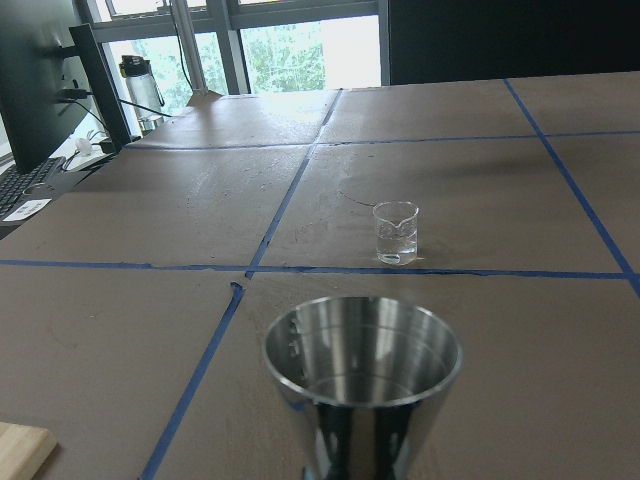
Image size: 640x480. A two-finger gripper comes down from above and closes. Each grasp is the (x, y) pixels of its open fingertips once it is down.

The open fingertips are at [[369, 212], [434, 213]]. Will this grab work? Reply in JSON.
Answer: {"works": false, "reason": "misses"}

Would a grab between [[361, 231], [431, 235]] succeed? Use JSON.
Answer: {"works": true}

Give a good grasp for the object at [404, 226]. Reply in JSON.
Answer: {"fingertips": [[365, 232], [427, 231]]}

